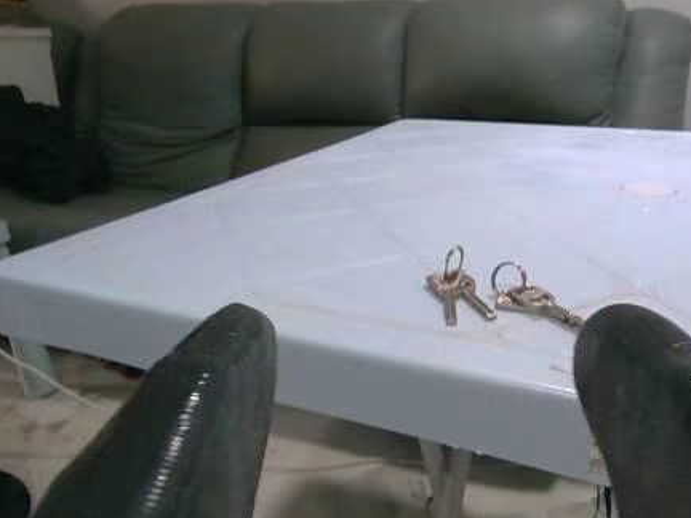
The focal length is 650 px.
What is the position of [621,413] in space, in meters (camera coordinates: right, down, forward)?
(0.037, 0.021, 0.085)

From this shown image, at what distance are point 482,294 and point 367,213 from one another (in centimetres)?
18.7

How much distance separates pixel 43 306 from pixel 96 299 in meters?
0.04

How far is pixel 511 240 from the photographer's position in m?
0.45

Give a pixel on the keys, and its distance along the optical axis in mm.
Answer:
[528, 298], 344 mm

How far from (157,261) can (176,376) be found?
366 mm

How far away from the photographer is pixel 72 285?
1.267 feet

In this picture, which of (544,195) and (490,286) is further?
(544,195)

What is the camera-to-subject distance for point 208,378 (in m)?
0.07

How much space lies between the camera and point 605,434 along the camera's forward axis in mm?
92

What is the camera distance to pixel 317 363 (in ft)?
1.03

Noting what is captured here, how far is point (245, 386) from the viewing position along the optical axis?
0.275 feet

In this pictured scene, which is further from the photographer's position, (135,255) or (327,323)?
(135,255)

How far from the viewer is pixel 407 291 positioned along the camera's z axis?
367 millimetres

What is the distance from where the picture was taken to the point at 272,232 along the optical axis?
0.48m

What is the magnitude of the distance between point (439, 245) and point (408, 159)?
1.047 ft

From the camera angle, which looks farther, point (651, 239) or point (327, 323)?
point (651, 239)

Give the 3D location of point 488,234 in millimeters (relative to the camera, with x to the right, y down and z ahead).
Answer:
(103, -18, 466)
